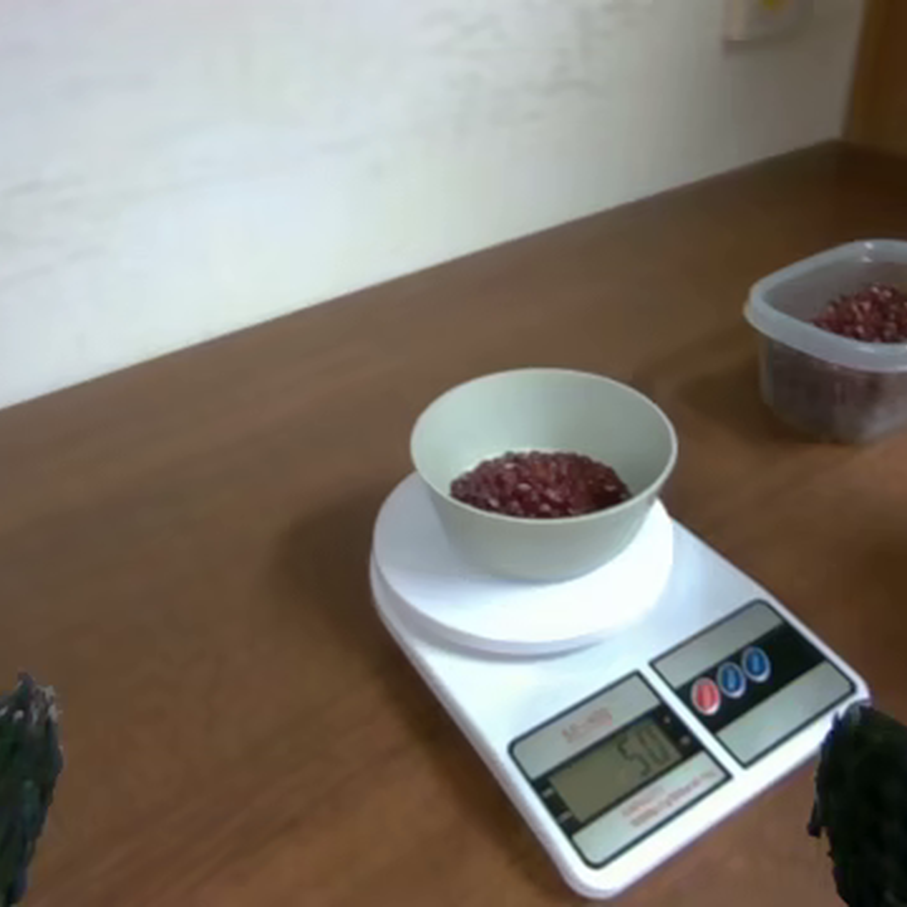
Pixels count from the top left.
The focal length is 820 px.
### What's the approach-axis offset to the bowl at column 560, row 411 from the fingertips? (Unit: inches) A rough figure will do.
13 inches or so.

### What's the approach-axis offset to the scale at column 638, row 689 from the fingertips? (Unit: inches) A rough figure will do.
7 inches or so.

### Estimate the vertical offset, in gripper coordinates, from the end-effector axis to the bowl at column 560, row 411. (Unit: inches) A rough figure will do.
For the arm to point straight at the bowl at column 560, row 411, its up/down shift in the tool frame is 4 inches down.

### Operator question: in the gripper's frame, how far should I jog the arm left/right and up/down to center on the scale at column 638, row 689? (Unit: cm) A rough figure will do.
It's 8 centimeters right and 16 centimeters down in the gripper's frame.

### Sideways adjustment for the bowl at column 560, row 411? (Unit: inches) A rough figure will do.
Around 2 inches right.

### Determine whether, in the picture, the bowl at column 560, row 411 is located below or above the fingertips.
In the picture, the bowl at column 560, row 411 is above the fingertips.

